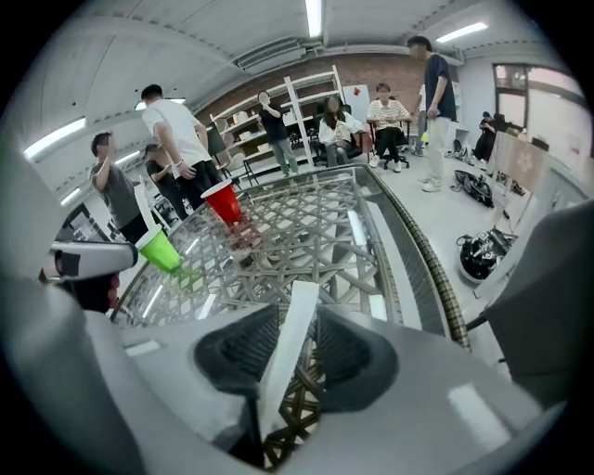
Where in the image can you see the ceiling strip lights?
[314, 15]

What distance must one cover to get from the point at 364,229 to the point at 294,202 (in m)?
0.163

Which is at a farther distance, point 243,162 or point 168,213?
point 168,213

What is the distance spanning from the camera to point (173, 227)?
293.5 centimetres

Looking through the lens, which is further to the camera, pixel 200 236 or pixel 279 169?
pixel 279 169

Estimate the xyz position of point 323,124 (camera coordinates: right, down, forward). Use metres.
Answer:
(0.312, -1.374, 1.425)

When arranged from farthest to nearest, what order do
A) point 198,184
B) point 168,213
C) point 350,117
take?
point 168,213, point 350,117, point 198,184

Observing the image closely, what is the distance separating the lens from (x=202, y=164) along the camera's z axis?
96.1cm

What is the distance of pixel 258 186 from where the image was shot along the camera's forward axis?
431mm

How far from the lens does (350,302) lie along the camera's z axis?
12.4cm

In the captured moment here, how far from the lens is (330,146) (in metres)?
1.313

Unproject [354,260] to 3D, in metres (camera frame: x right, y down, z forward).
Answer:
(0.063, 0.026, 0.150)

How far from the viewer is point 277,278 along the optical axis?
0.162 m

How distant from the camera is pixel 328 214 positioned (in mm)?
228

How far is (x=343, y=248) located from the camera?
167 mm

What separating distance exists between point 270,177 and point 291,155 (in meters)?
1.020

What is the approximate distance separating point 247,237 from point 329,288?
6.75 inches

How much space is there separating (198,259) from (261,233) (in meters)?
0.140
